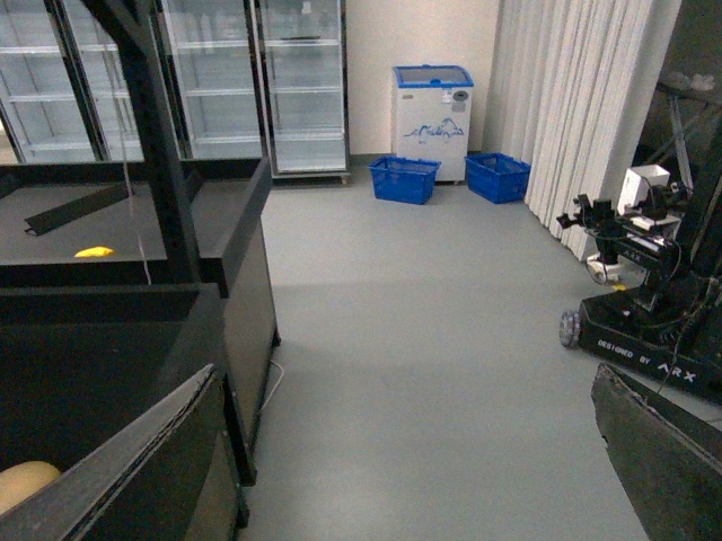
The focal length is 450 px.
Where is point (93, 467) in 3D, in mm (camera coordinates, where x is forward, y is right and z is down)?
(69, -42, 30)

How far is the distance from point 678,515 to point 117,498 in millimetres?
91

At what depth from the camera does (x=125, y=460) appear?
7.0cm

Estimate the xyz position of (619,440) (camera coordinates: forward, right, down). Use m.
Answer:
(0.089, 0.052, 0.033)

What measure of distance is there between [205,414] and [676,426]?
0.284 ft

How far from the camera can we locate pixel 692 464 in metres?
0.072

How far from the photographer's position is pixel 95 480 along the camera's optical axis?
6.6cm

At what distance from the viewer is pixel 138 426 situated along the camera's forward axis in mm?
78

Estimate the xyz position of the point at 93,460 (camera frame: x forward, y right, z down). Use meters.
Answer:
(0.071, -0.043, 0.029)

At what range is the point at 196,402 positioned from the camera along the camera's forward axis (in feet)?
0.284

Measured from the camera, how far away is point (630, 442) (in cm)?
8.6

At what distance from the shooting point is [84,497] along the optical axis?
6.3 cm

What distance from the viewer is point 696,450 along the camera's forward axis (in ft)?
0.235

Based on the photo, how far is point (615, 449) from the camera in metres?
0.091
